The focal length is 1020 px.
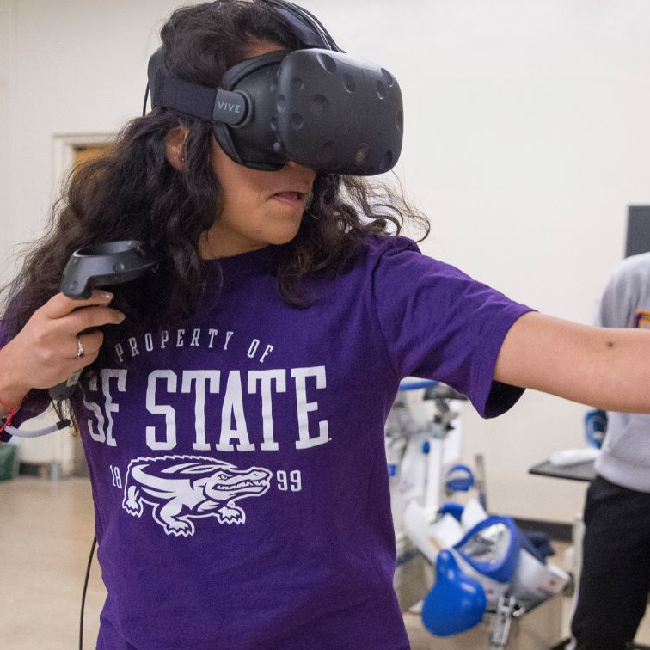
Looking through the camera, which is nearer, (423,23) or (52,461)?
(423,23)

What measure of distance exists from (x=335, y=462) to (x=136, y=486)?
218 millimetres

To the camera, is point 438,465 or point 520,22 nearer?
point 438,465

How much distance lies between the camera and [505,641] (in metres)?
3.25

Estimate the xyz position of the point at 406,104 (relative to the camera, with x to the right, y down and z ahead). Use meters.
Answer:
(0.45, -1.22, 5.66)

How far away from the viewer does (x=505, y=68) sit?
17.6 ft

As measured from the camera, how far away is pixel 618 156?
5090 millimetres

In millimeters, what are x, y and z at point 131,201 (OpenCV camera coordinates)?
(-223, -142, 1179)

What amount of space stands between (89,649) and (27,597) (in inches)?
27.1

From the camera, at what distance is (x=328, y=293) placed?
3.59ft

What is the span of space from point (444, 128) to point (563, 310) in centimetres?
119

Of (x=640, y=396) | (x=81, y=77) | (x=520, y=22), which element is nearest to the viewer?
(x=640, y=396)

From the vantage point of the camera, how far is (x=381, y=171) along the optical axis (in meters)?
1.09

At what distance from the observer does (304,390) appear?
1068mm

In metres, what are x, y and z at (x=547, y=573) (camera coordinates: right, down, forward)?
(0.75, 0.84, 3.39)

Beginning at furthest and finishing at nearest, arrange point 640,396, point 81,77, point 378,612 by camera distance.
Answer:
point 81,77, point 378,612, point 640,396

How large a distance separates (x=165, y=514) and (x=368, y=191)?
466 millimetres

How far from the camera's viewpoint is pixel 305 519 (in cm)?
107

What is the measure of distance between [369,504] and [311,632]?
0.50 feet

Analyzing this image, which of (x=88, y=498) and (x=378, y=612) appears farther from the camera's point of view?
(x=88, y=498)

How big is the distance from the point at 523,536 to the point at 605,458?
37.4 inches

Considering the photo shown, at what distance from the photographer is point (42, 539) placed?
5.16 metres

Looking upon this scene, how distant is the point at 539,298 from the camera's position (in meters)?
5.29
